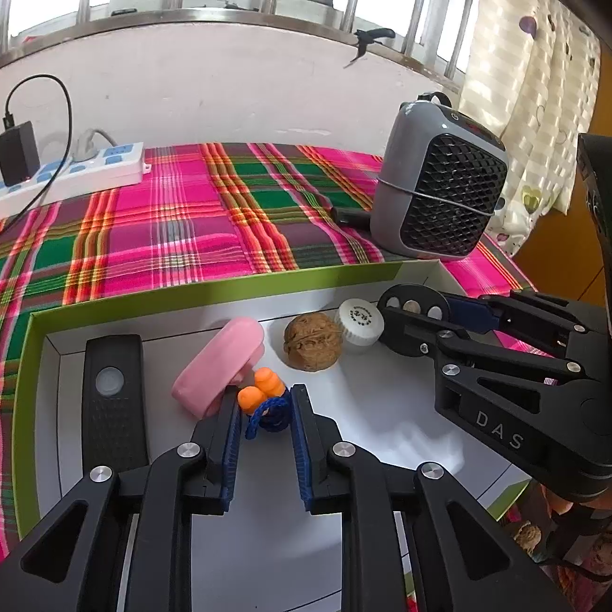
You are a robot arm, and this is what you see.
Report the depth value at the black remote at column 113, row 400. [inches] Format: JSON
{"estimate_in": 3.8}

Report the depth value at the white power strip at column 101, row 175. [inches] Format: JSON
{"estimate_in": 8.9}

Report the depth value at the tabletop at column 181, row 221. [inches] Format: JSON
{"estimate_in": 8.4}

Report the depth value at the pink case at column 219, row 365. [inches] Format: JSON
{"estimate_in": 4.5}

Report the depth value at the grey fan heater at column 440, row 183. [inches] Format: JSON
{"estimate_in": 6.4}

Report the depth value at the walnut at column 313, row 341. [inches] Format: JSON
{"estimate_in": 5.1}

